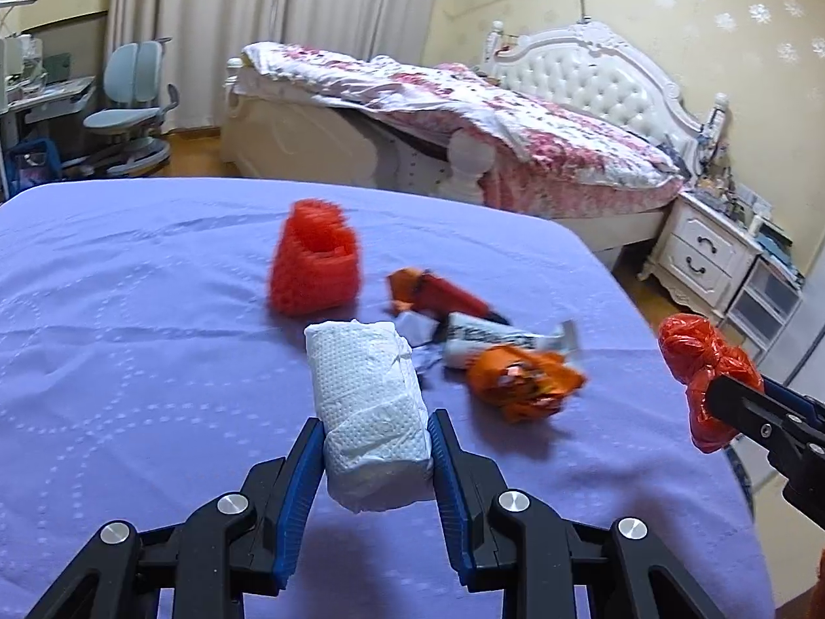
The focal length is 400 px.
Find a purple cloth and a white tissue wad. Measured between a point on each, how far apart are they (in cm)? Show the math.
Purple cloth: at (91, 362), depth ≈ 20.1 cm
White tissue wad: at (371, 409), depth ≈ 11.0 cm
Gap in the image plane ≈ 17.0 cm
Depth gap = 20.1 - 11.0 = 9.1 cm
Total distance = sqrt(gap in the image plane^2 + depth gap^2) = sqrt(17.0^2 + 9.1^2) = 19.3 cm
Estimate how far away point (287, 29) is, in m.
2.203
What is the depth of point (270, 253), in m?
0.319
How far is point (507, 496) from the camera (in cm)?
7.6
